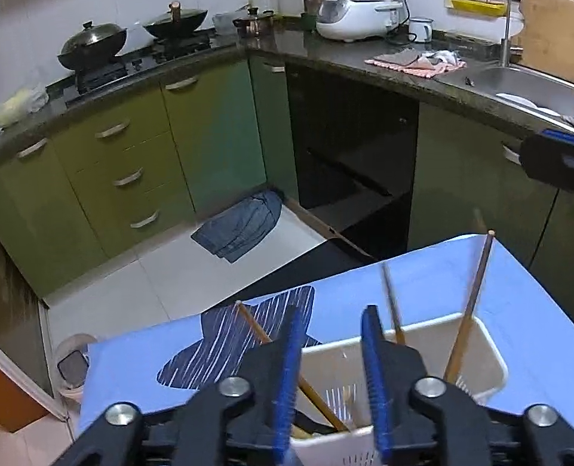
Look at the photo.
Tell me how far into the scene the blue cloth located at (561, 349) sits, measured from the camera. I'd estimate 0.33 meters.
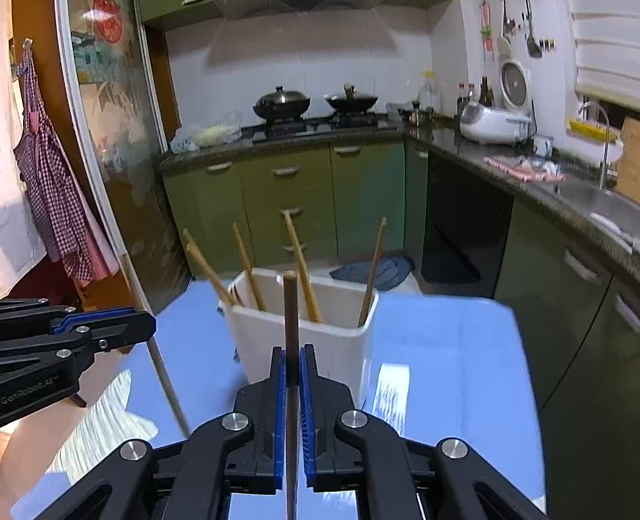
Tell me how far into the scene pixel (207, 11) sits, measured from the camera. I'd estimate 1.35 meters.
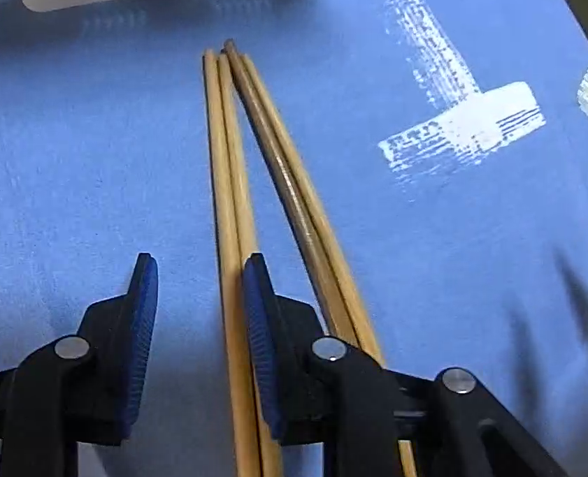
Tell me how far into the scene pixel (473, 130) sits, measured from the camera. I'd estimate 0.19 meters.
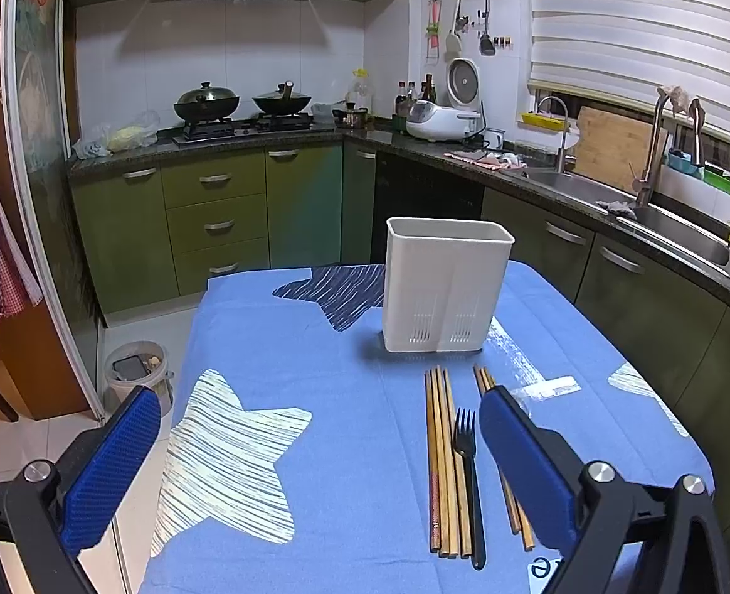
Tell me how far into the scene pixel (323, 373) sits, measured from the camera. I'd estimate 0.45 meters.
